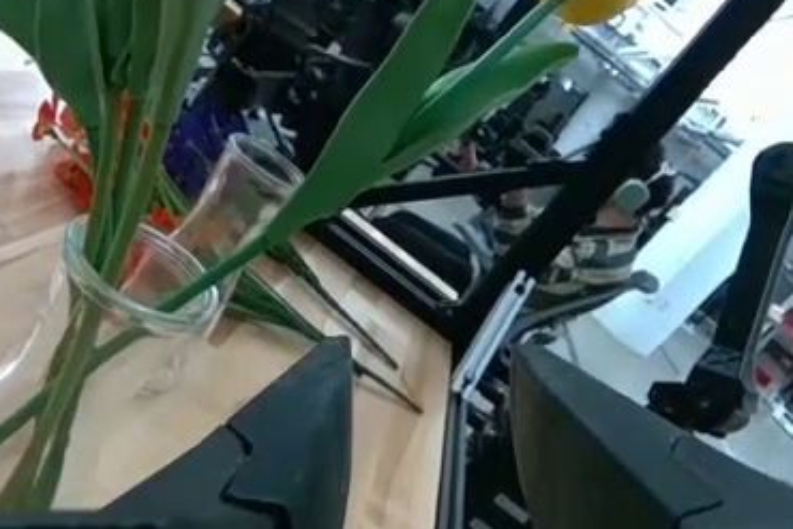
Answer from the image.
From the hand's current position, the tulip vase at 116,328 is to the left.
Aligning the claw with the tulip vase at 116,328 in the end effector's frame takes 80 millimeters to the left and 26 millimeters down.
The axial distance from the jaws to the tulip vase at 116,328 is 71 millimeters.
